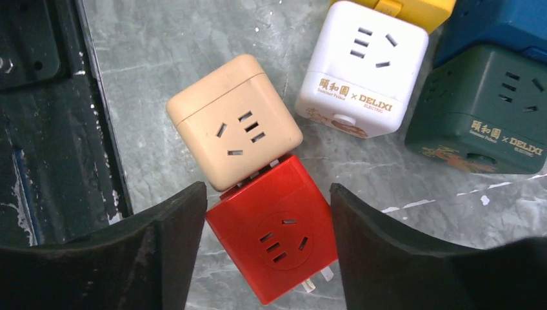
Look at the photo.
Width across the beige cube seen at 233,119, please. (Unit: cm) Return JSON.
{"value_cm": 5.4}

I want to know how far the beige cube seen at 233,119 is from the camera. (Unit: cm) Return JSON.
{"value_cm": 14.5}

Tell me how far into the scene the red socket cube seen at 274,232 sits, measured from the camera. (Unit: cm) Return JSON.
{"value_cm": 14.6}

